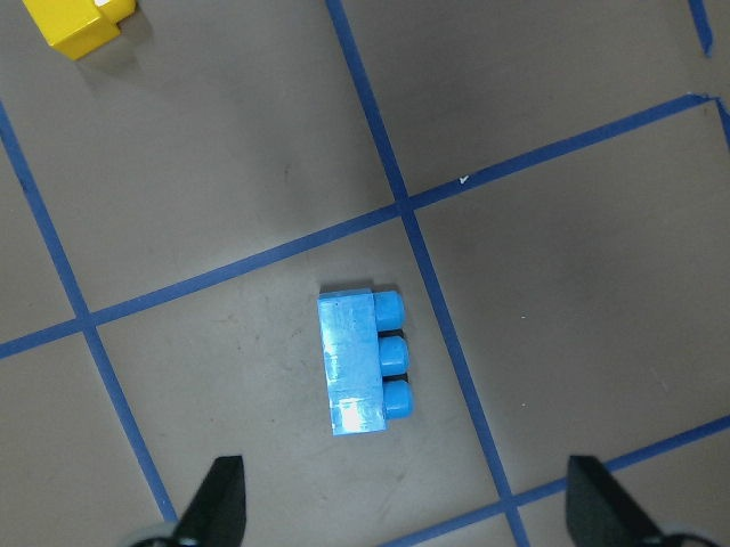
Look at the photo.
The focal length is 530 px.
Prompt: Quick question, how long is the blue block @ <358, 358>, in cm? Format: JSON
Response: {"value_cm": 9.7}

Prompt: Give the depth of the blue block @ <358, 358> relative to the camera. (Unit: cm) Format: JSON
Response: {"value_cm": 35.2}

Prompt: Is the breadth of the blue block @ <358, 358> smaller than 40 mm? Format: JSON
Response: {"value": false}

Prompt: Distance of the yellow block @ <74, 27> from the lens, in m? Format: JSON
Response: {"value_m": 0.327}

